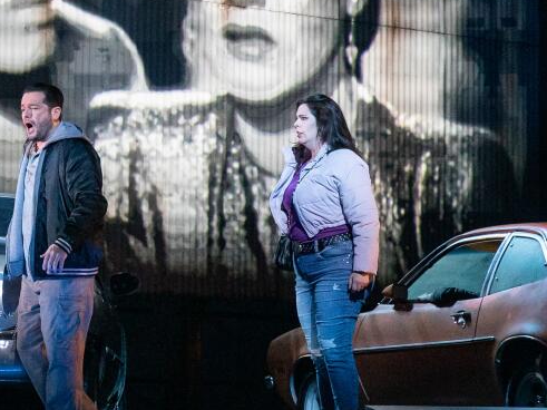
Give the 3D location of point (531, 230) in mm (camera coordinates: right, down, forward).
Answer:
(1437, 135, 8444)

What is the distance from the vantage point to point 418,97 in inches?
604

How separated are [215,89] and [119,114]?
3.47ft

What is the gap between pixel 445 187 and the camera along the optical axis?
50.1 feet

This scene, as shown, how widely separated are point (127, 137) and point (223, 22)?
1558 millimetres

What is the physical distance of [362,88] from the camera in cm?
1513

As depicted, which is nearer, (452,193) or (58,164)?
(58,164)

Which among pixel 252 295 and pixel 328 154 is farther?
pixel 252 295

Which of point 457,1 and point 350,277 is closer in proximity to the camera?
point 350,277

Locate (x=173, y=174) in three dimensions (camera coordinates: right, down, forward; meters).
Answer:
(-0.95, -0.29, 13.98)

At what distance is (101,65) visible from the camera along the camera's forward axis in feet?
45.1

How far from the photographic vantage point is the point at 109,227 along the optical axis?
535 inches

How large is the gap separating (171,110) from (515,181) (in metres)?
3.90

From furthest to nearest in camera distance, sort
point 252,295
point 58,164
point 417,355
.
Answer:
1. point 252,295
2. point 417,355
3. point 58,164

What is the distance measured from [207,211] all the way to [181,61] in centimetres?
146

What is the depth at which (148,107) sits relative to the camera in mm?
13936

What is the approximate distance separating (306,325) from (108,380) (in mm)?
1124

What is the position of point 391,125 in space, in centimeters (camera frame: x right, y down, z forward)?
(119, -81, 1515)

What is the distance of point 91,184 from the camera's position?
22.7 feet

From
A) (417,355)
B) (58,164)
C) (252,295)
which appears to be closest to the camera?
(58,164)

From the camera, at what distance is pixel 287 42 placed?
14704 mm

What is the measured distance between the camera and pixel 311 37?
1486 cm

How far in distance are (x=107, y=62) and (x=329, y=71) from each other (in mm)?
2420
